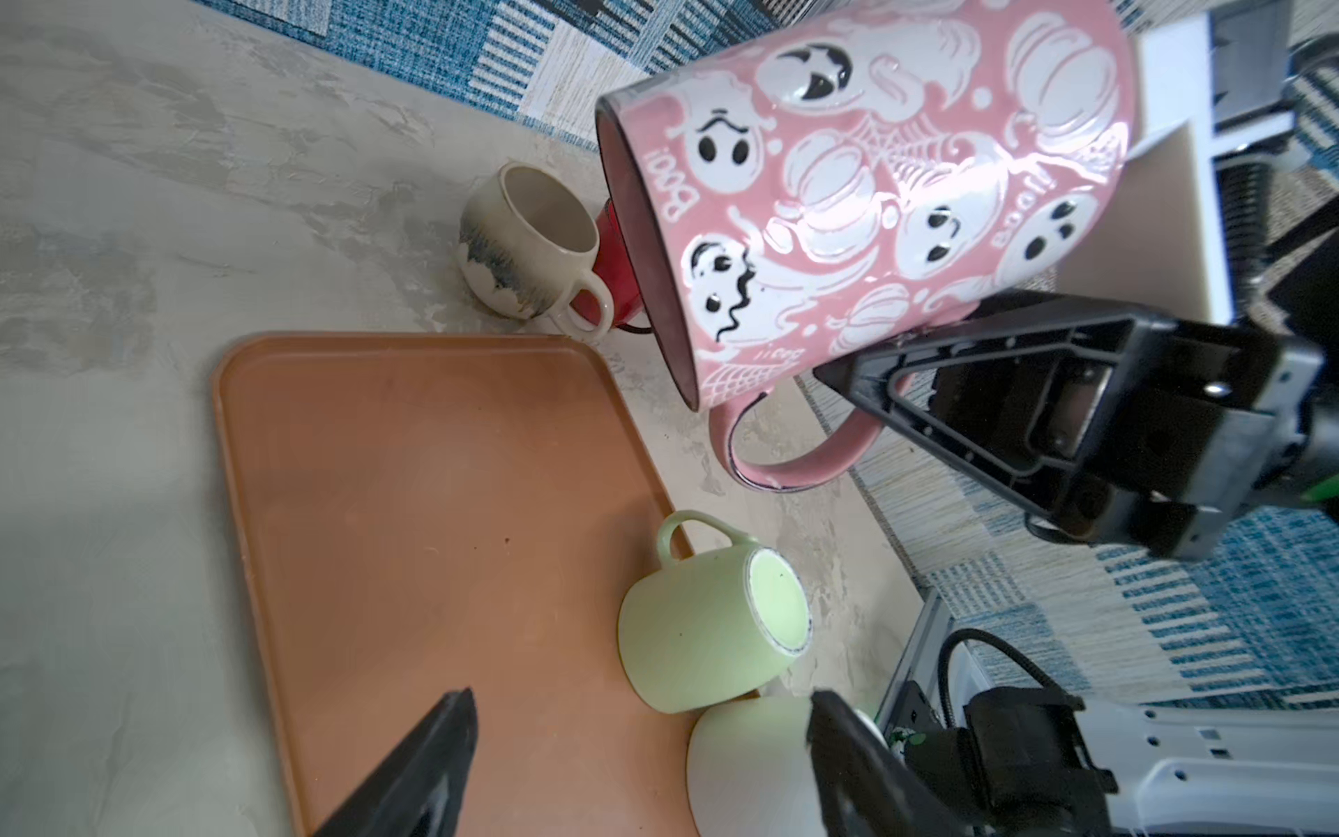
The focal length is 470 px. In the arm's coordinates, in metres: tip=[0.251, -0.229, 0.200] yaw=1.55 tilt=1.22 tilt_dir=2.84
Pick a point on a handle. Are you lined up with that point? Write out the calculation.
Handle: at (797, 464)
Going straight down, the gripper lands at: (388, 742)
Offset right in the picture ≈ 0.073 m
Offset up in the picture ≈ 0.072 m
Picture right, in the arm's axes = (cos(yaw), sin(yaw)) = (cos(1.55), sin(1.55)) = (0.021, 1.000)
Picture up, in the arm's axes = (-sin(yaw), cos(yaw)) = (-1.000, 0.021)
Move = offset right × picture right + offset up × picture up = 0.073 × (0.021, 1.000) + 0.072 × (-1.000, 0.021) = (-0.070, 0.075) m
Goal = tip + move = (0.251, -0.229) + (-0.070, 0.075) = (0.181, -0.154) m
Distance to move = √((-0.070)² + 0.075²) = 0.103 m
Lined up (within 0.02 m)? 0.103 ≥ 0.02, so no
